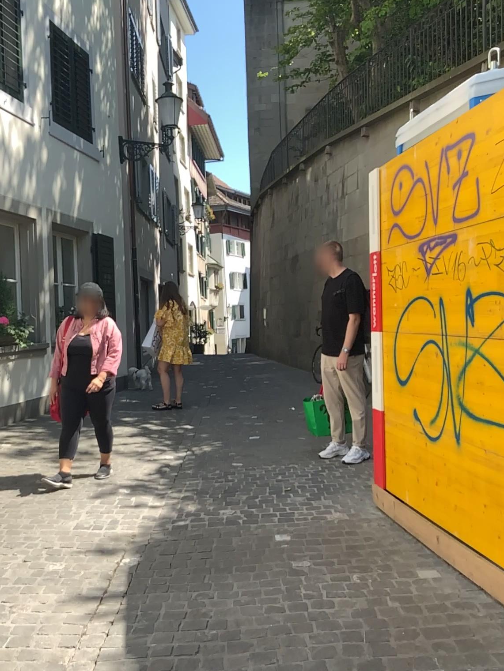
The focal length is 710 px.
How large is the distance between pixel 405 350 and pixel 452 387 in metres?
0.64

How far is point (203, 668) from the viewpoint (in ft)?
8.53

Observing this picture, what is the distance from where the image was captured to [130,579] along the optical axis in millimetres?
3513

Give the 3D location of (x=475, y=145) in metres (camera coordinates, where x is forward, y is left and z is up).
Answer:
(3.13, -0.97, 0.83)

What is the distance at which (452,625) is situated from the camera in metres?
2.85

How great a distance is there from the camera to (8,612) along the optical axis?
311cm

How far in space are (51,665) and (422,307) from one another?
8.12 ft

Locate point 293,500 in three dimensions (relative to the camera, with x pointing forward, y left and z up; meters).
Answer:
(4.81, -0.28, -1.12)

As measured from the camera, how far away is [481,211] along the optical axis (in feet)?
10.1

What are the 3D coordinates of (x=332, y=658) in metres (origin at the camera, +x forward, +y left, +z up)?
(2.63, -0.30, -1.22)

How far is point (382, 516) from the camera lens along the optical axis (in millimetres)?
4325

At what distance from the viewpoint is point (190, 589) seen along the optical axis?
3.36 m

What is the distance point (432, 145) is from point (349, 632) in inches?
91.7

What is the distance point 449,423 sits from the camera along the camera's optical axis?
11.6 feet

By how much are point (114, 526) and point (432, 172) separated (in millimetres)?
2777

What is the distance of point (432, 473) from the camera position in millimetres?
3756
